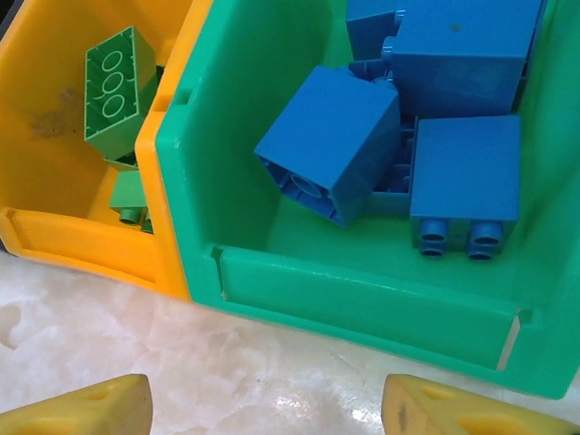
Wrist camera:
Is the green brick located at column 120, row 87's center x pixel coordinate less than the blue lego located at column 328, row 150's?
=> Yes
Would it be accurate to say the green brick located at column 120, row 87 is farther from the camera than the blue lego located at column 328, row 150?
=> Yes
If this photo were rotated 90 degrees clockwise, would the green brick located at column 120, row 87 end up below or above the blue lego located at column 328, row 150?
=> Above
